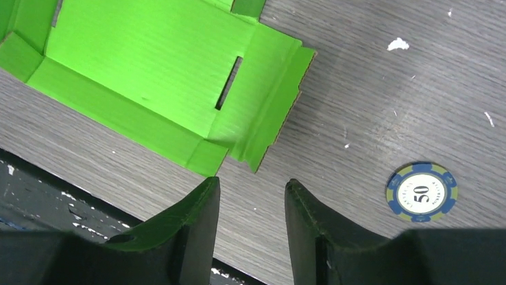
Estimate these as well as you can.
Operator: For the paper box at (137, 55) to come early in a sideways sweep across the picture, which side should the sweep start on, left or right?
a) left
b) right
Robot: a
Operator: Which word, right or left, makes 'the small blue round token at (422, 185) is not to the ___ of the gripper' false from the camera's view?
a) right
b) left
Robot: a
